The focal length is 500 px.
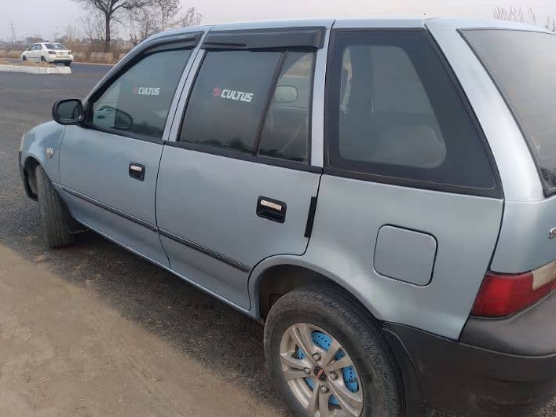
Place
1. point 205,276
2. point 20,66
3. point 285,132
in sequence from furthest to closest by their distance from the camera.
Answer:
point 20,66 → point 205,276 → point 285,132

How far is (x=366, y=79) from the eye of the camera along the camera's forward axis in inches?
82.3

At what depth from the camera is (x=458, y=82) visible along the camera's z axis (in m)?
1.80

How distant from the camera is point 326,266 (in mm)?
2050

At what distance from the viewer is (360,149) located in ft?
6.68

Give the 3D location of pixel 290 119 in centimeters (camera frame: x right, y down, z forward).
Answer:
(6, -42, 233)

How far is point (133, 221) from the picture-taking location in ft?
10.5

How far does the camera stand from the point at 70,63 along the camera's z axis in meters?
33.0

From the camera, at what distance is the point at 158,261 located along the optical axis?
10.6 ft

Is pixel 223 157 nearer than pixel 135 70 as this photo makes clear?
Yes

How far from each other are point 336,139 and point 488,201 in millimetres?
698

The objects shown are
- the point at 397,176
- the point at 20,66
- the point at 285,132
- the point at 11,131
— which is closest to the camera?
the point at 397,176

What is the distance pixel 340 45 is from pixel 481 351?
4.50 ft

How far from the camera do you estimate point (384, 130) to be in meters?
2.00

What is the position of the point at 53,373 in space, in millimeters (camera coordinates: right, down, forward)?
(-1243, 911, 2721)

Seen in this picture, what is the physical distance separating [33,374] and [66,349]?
0.82 feet

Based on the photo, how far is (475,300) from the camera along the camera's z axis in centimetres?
171

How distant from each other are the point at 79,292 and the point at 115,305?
36 cm

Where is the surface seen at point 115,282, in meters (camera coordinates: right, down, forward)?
(-1.24, 0.57, 3.79)

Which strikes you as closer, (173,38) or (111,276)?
(173,38)

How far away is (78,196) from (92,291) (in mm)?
720

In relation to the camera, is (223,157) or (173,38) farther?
(173,38)

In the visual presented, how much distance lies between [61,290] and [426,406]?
274 centimetres
